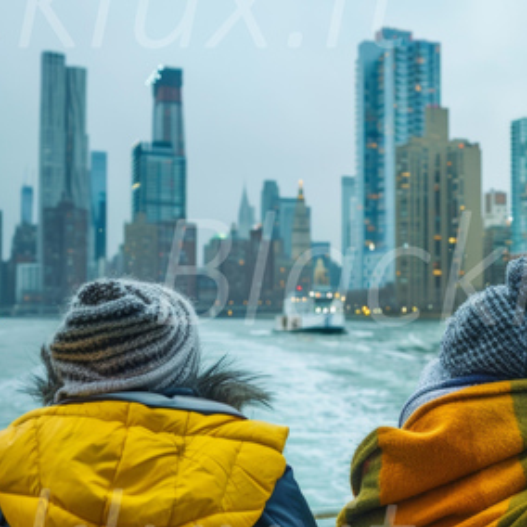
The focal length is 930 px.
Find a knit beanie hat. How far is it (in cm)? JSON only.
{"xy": [125, 340], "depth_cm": 149.8}
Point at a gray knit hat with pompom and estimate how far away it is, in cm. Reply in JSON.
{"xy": [501, 336], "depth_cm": 154.3}
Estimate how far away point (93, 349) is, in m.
1.487
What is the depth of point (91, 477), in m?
1.360
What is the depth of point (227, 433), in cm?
145.0
